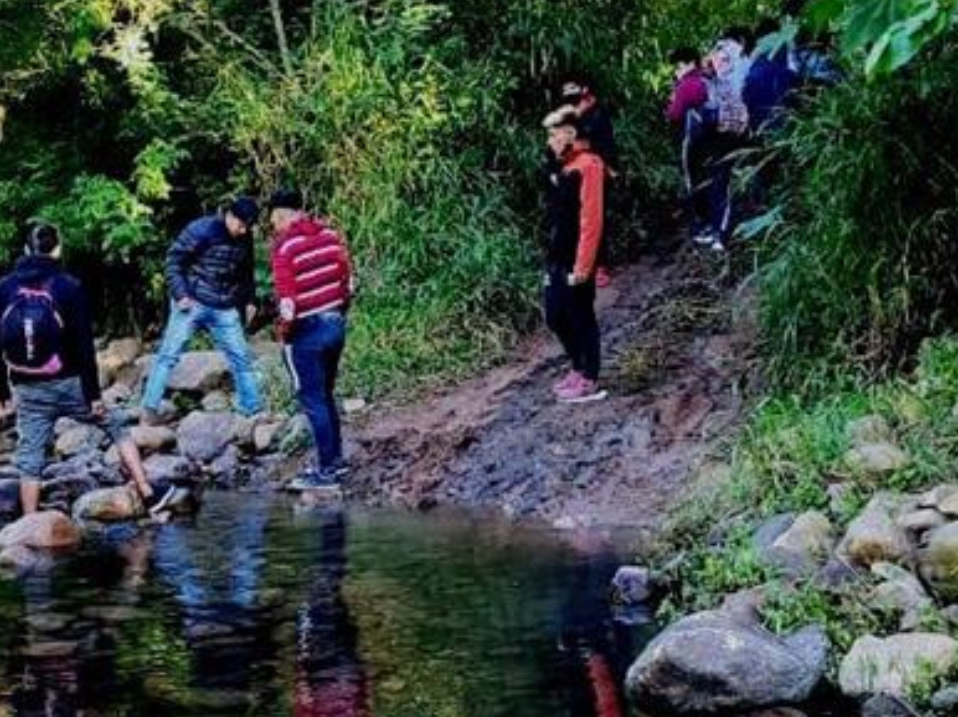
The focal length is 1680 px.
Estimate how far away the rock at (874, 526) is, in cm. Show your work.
Endpoints: (836, 548), (913, 547)
True size: about 29.8 cm
Size in the image = sqrt((913 - 836)^2 + (548 - 547)^2) = 77 px
Distance from the camera = focal length * true size / size in the image = 1680 * 29.8 / 77 = 650.2 cm
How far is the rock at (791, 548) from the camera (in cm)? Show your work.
Endpoints: (766, 566), (827, 517)
True size: about 31.8 cm
Size in the image = sqrt((827 - 766)^2 + (566 - 517)^2) = 78 px
Distance from the camera = focal length * true size / size in the image = 1680 * 31.8 / 78 = 684.9 cm
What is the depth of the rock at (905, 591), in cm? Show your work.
Endpoints: (870, 571), (930, 619)
True size: about 28.2 cm
Size in the image = sqrt((930 - 870)^2 + (619 - 571)^2) = 77 px
Distance from the camera = focal length * true size / size in the image = 1680 * 28.2 / 77 = 615.3 cm
